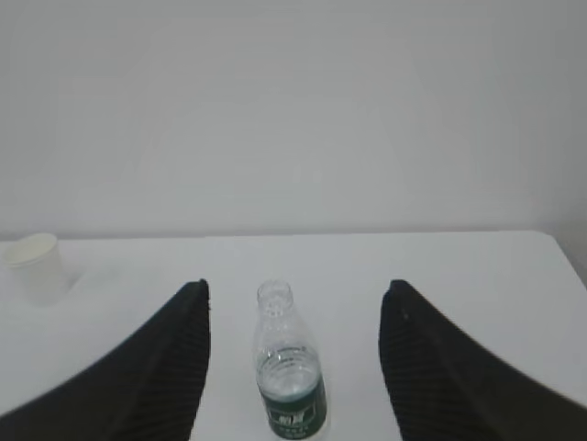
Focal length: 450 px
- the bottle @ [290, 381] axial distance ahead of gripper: 7.2 in
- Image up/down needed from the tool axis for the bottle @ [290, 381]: Down
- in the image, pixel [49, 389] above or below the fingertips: Below
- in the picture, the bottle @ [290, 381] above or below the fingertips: Below
